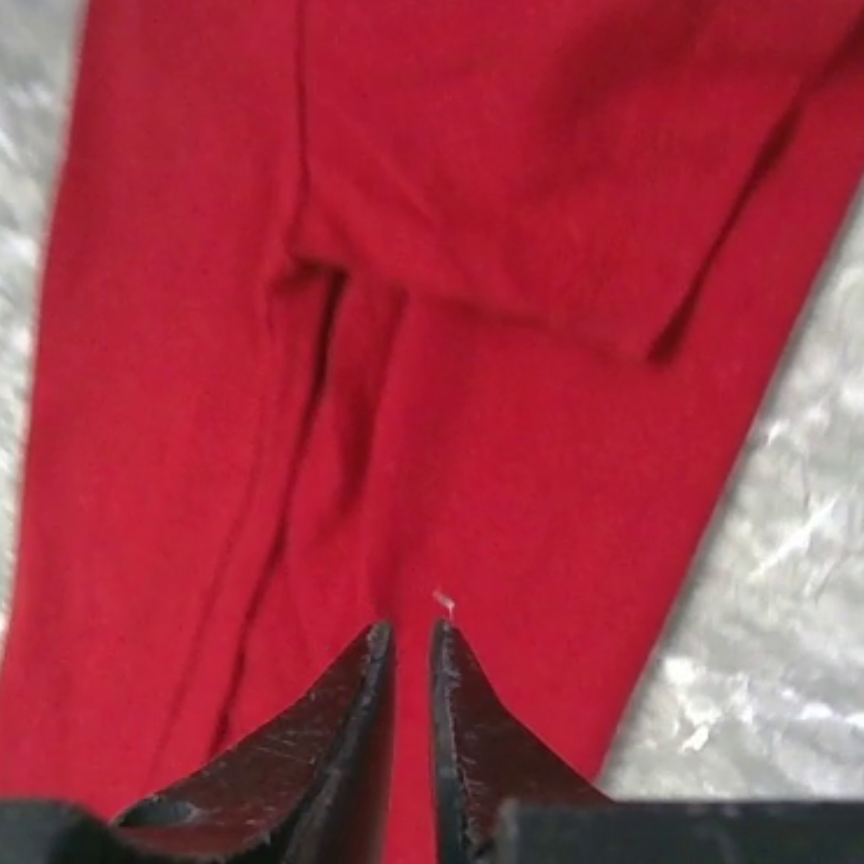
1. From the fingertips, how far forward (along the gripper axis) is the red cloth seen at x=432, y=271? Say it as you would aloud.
one hundred twenty-nine millimetres
